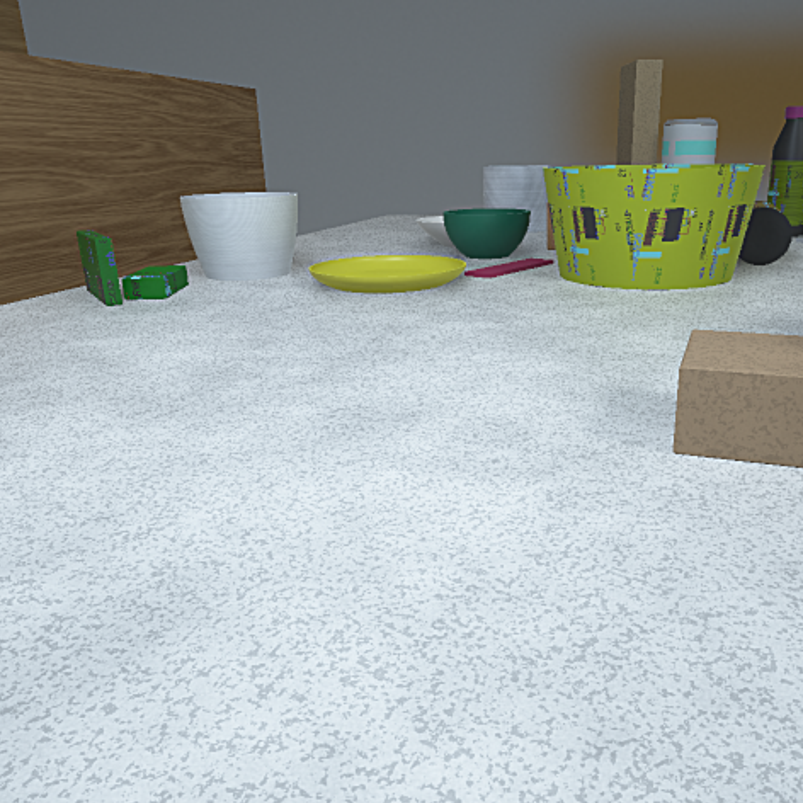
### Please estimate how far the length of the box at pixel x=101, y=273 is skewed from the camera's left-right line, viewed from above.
60°.

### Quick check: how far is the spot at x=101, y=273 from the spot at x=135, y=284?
3.2 cm.

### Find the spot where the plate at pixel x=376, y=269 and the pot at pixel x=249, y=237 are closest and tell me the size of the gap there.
4.4 cm.

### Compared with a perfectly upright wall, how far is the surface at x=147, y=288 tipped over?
0°.

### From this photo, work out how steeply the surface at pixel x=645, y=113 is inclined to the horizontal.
90°.

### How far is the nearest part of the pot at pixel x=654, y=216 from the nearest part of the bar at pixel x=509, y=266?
3.0 cm.

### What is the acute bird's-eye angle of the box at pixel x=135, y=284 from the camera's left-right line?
90°.

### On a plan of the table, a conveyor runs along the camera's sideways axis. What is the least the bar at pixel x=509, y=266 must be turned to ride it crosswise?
44°.

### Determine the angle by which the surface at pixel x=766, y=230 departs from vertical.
0°.

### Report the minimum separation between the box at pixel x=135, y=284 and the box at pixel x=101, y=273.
0.5 cm.

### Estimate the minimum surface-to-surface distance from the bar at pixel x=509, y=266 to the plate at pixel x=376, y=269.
1.1 cm.

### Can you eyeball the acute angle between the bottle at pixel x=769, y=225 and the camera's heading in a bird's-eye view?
23°.

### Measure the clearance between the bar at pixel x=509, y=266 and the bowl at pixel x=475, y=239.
2.9 cm.

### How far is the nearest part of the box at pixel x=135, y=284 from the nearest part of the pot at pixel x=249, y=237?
2.6 cm.

